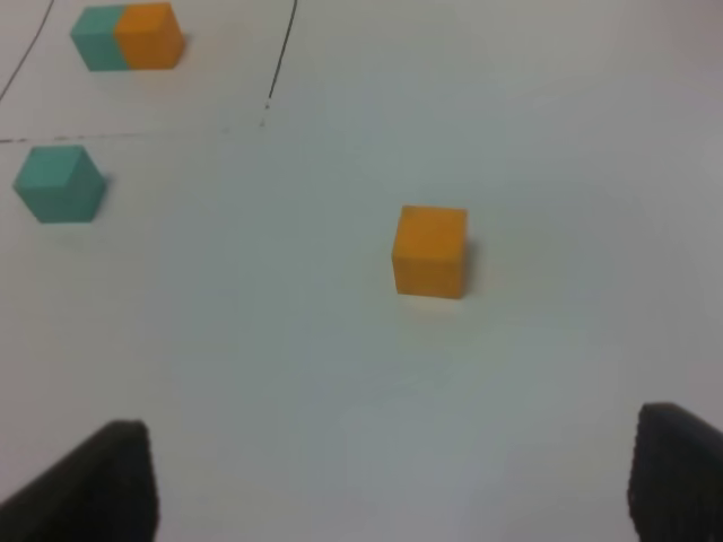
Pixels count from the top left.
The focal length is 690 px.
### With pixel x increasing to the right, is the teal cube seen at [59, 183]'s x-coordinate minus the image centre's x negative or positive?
negative

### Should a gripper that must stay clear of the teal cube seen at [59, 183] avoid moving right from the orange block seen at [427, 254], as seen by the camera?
no

